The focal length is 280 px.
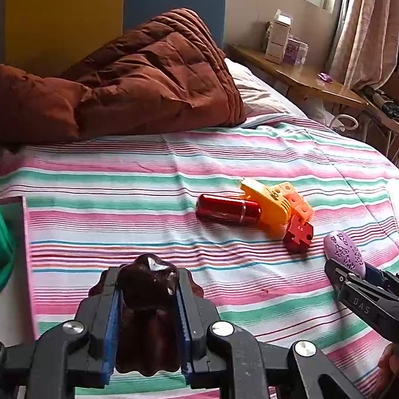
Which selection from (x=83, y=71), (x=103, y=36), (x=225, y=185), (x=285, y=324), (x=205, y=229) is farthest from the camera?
(x=103, y=36)

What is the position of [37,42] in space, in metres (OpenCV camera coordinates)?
(-0.468, -0.493, 0.633)

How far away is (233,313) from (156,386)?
9.0 centimetres

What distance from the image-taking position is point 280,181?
40.1 centimetres

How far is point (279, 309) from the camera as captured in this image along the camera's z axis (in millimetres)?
236

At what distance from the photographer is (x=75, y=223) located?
0.802 feet

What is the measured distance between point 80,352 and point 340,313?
0.892 ft

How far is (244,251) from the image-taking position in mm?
279

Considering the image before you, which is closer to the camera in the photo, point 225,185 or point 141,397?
point 141,397

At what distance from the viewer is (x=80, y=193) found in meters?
0.277

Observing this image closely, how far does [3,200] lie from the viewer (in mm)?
202

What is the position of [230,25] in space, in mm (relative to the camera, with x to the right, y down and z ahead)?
(189, -832, 1134)

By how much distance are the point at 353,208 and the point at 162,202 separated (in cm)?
31.6

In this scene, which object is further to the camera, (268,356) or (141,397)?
(141,397)

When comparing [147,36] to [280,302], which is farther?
[147,36]

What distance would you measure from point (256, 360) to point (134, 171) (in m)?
0.295

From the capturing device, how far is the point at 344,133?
1.081 meters

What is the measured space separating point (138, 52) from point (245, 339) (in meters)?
0.548

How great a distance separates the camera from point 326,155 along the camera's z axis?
516mm

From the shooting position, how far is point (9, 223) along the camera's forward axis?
0.204m

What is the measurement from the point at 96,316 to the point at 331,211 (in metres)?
0.381

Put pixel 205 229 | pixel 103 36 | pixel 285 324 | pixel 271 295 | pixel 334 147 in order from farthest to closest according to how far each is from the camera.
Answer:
pixel 103 36, pixel 334 147, pixel 205 229, pixel 271 295, pixel 285 324

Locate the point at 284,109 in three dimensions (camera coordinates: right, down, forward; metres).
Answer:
(0.210, -0.210, 0.612)
